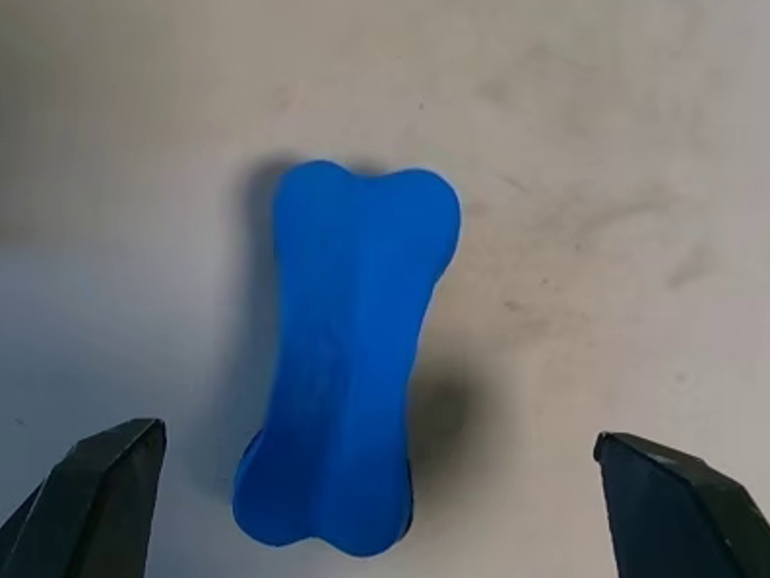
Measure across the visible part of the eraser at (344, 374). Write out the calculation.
Actual size ≈ 6.4 cm
Opposite edges: (321, 539), (372, 176)
Size in pixels = √((372 - 321)² + (539 - 176)²) = 367 px
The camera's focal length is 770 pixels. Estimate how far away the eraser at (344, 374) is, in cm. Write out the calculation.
Depth = focal length × actual size / size in pixels = 770 × 6.4 / 367 = 13.4 cm
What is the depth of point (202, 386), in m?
0.151
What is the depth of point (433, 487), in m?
0.154
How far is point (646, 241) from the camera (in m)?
0.150
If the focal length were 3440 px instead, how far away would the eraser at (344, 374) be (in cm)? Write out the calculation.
Depth = focal length × actual size / size in pixels = 3440 × 6.4 / 367 = 60.0 cm
